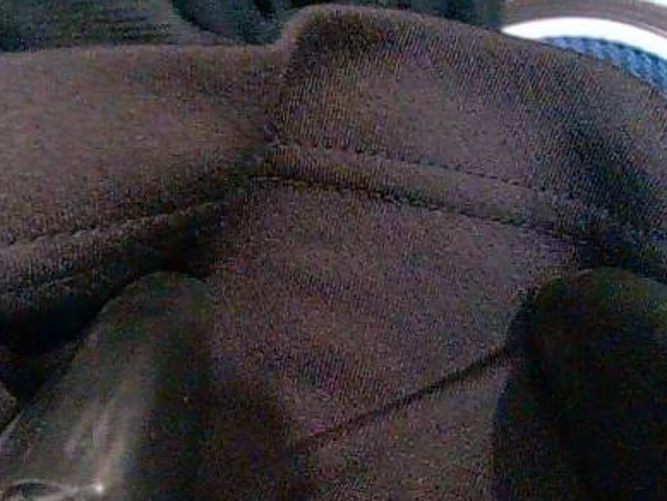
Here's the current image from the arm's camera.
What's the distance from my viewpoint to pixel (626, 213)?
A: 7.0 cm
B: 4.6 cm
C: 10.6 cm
C
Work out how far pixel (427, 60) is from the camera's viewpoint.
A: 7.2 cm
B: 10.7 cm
B
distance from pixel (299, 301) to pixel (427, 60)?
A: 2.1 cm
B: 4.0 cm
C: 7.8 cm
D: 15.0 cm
B
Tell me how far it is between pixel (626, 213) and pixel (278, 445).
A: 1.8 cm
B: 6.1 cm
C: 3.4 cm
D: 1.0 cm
B
